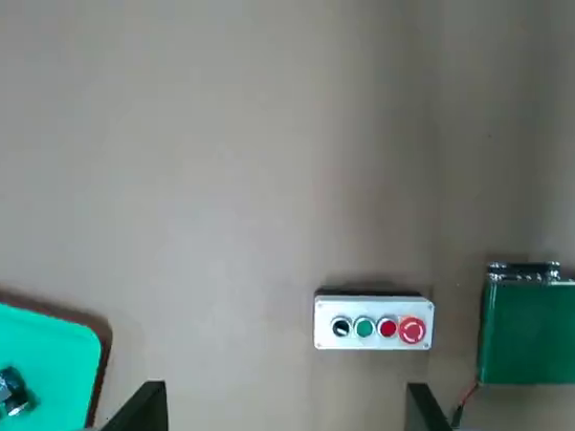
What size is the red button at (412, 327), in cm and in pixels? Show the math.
True size ≈ 3.6 cm
Opposite edges: (412, 317), (412, 343)
Size in pixels = 343 - 317 = 26 px
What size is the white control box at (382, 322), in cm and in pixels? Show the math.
True size ≈ 16.9 cm
Opposite edges: (314, 322), (433, 322)
Size in pixels = 433 - 314 = 119 px
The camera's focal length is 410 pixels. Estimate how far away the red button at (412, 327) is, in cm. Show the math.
Depth = focal length · true size / size in pixels = 410 · 3.6 / 26 = 56.8 cm
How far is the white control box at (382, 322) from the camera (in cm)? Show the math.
Depth = focal length · true size / size in pixels = 410 · 16.9 / 119 = 58.2 cm
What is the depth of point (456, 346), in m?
0.66
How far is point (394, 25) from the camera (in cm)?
58.5
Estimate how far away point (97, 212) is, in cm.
61.6
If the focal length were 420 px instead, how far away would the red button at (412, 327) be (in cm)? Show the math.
Depth = focal length · true size / size in pixels = 420 · 3.6 / 26 = 58.2 cm
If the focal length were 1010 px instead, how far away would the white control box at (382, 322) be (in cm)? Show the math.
Depth = focal length · true size / size in pixels = 1010 · 16.9 / 119 = 143.4 cm
